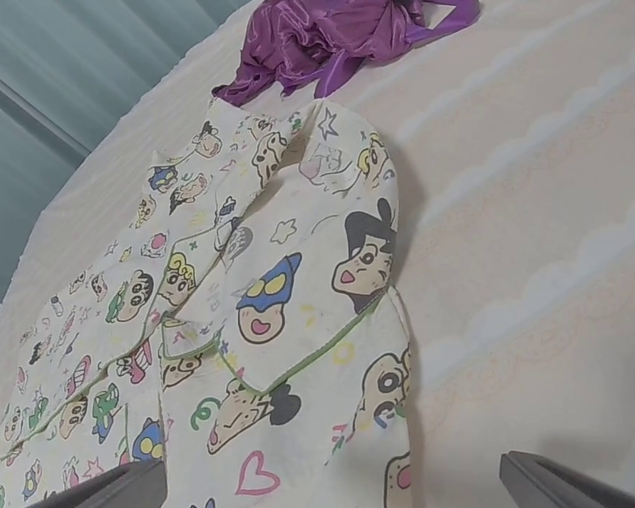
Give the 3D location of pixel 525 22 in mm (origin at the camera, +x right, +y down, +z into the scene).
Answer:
(162, -185, 242)

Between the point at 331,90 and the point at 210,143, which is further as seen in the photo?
the point at 210,143

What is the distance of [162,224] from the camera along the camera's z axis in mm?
392

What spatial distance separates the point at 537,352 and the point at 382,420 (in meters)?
0.067

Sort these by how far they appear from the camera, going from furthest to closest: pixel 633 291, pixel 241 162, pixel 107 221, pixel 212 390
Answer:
pixel 107 221 > pixel 241 162 > pixel 212 390 > pixel 633 291

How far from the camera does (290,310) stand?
193 millimetres

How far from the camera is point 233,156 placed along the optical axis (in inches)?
14.34

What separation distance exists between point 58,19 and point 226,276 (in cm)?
157.6

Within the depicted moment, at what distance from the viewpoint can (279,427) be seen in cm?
16.4

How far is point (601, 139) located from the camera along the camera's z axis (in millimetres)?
157

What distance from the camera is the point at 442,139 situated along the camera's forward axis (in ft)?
0.733

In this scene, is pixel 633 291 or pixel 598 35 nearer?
pixel 633 291

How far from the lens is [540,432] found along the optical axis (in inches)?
4.43

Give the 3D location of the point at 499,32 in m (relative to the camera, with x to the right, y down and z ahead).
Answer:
(0.143, -0.178, 0.251)

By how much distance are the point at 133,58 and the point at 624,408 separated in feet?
5.582

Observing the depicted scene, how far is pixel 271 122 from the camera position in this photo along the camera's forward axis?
1.154ft

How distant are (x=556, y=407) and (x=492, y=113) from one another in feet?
0.573

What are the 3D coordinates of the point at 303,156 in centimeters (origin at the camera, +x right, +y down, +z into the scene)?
(-1.1, -7.9, 29.6)

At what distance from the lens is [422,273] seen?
0.588 feet

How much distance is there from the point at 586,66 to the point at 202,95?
0.618 metres

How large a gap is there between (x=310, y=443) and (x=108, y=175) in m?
0.845

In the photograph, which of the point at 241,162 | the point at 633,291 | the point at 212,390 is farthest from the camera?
the point at 241,162
